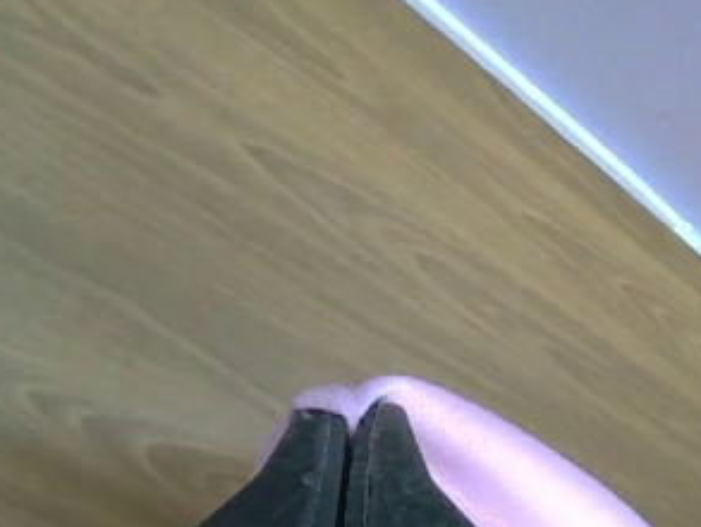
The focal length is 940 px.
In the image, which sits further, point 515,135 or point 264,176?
point 515,135

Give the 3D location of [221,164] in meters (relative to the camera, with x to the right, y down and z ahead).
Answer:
(-0.068, -0.052, 0.502)

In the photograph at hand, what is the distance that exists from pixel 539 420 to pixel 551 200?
0.147 metres

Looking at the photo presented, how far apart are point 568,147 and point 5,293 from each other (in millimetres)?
382

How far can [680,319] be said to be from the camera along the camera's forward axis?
67.4 centimetres

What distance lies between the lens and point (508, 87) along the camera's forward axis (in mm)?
620

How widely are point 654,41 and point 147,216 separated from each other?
0.313m

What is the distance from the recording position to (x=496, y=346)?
58.0cm

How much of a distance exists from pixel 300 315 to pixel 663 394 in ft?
0.966

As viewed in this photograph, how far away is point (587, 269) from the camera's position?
63.3 cm

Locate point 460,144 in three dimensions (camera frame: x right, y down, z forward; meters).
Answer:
(0.070, -0.074, 0.591)

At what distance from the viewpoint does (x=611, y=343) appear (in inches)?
24.92

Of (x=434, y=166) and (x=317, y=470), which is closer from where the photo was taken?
(x=317, y=470)

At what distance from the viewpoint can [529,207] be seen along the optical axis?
2.012 feet

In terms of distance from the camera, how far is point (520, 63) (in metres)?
0.616

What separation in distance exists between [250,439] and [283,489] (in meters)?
0.392

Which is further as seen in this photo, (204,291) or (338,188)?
(338,188)

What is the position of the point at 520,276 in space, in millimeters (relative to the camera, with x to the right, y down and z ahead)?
(110, 9, 600)

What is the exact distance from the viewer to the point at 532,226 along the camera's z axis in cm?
61.2

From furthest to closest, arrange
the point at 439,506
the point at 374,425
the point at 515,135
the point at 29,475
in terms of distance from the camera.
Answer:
the point at 515,135, the point at 29,475, the point at 374,425, the point at 439,506

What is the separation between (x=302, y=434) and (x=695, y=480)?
60.8cm

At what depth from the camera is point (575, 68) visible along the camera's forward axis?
0.602 meters

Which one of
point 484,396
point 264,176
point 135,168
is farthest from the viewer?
point 484,396
